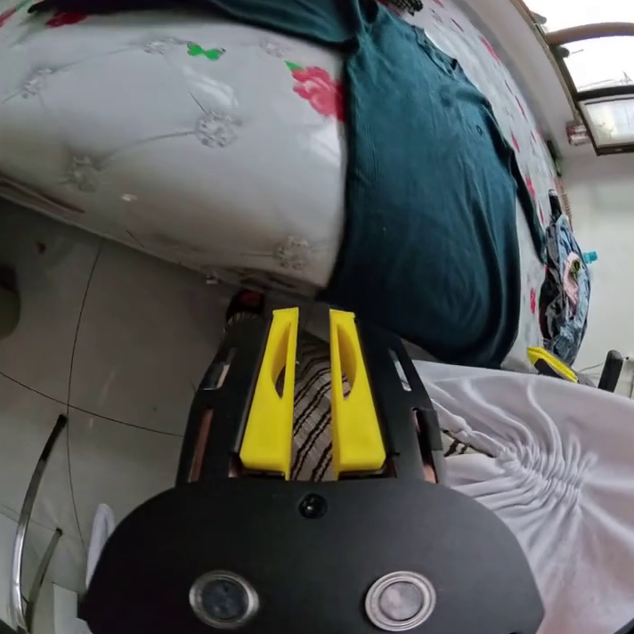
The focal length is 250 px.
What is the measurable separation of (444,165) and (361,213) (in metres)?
0.201

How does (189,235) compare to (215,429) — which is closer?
(215,429)

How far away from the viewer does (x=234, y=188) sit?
0.169 meters

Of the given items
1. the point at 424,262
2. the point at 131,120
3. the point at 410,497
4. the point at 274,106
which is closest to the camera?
the point at 410,497

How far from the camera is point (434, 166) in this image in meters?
0.277

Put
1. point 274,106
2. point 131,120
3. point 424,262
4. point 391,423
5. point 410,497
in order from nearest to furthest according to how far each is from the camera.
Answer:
point 410,497
point 391,423
point 131,120
point 274,106
point 424,262

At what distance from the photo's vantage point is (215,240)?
20.4 centimetres

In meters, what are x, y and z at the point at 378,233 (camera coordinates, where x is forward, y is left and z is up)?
(0.230, -0.060, 0.080)

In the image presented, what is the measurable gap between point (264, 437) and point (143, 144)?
0.206 meters

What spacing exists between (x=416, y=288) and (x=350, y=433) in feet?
0.806

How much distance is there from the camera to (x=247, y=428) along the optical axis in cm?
6.9

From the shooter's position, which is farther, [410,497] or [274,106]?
[274,106]

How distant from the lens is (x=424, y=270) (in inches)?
10.83

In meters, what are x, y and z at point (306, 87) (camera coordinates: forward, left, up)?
(0.189, 0.011, 0.230)

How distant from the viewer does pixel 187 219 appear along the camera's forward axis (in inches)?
7.13

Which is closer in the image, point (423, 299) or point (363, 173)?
point (363, 173)

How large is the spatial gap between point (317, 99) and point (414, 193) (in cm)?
14.7

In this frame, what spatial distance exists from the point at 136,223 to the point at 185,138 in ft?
0.301

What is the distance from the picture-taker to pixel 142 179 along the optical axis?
0.482 ft

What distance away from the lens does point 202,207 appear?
6.63 inches

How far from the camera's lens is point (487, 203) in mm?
360

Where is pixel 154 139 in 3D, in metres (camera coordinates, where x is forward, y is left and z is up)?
(0.133, 0.121, 0.130)

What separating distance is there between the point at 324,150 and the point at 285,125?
0.138 feet
